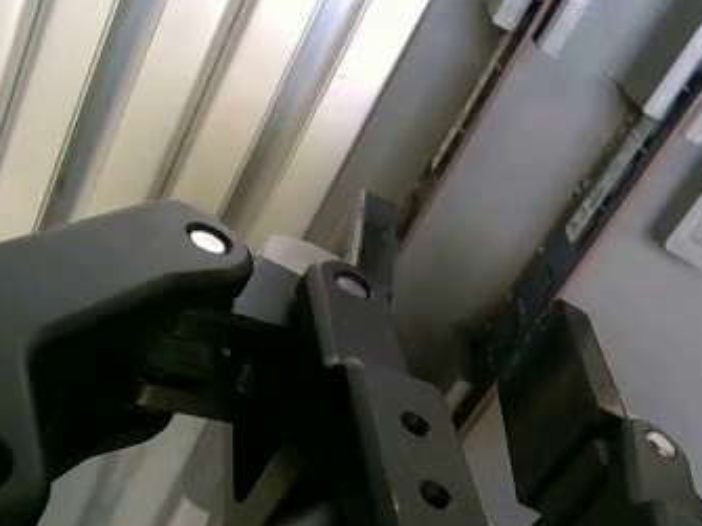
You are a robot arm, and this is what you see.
**Estimate how far from the lens the spot at pixel (139,133) is. Use cm. No need to be exact.**
approx. 20 cm

**What distance separates the spot at pixel (246,252) from the camera in cm? No need to be exact.**
approx. 12 cm

**Find the distance between the spot at pixel (38,361) and the camera. Use cm. No need to be exact.**
approx. 8 cm

**Is distance camera to the spot at pixel (351,145) smaller than 8 cm? Answer yes or no.**
no

**From the camera's viewpoint, is the spot at pixel (413,413) closer in than the spot at pixel (571,112)? Answer yes or no.**
yes

**i need the depth for the spot at pixel (351,386)
Use cm. No need to be exact.**
approx. 9 cm

